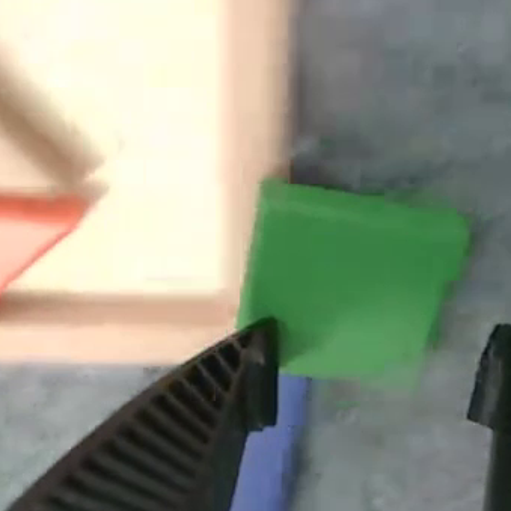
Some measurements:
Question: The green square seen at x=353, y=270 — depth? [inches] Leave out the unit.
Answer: 4.8

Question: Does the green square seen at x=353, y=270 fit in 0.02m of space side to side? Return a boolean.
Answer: False

